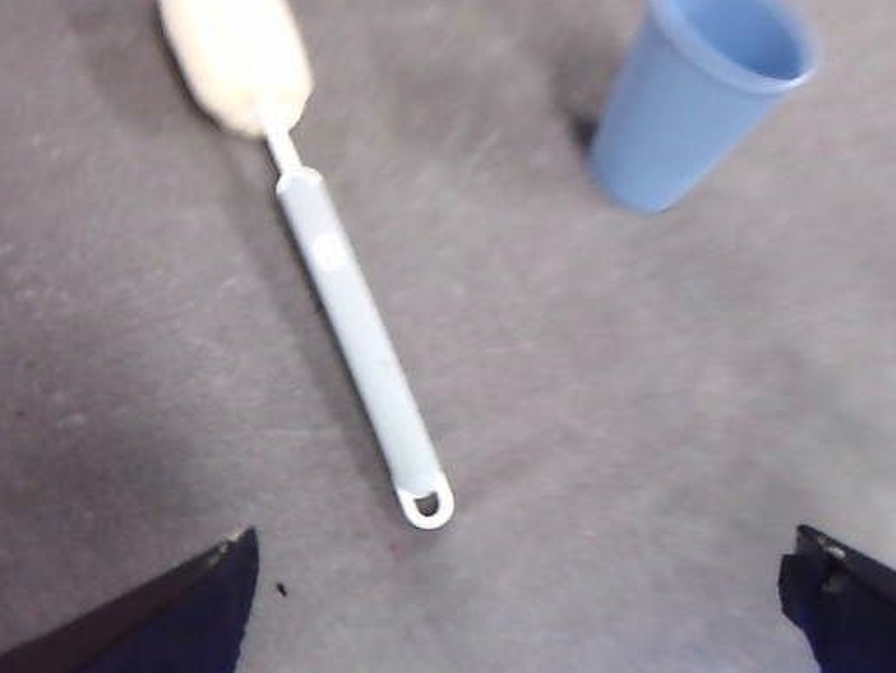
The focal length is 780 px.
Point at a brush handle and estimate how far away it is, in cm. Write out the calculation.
Pixel: (418, 477)
Endpoints: (294, 169), (437, 526)
Size in the image = √((437 − 294)² + (526 − 169)²) = 385 px
True size ≈ 16.8 cm
Distance from the camera = focal length × true size / size in the image = 780 × 16.8 / 385 = 34.0 cm
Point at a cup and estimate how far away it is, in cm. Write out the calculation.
Pixel: (692, 49)
Endpoints: (638, 36), (736, 141)
Size in the image = √((736 − 638)² + (141 − 36)²) = 144 px
True size ≈ 6.9 cm
Distance from the camera = focal length × true size / size in the image = 780 × 6.9 / 144 = 37.4 cm
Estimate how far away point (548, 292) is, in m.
0.39
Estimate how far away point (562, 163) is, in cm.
43.9
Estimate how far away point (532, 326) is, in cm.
38.0
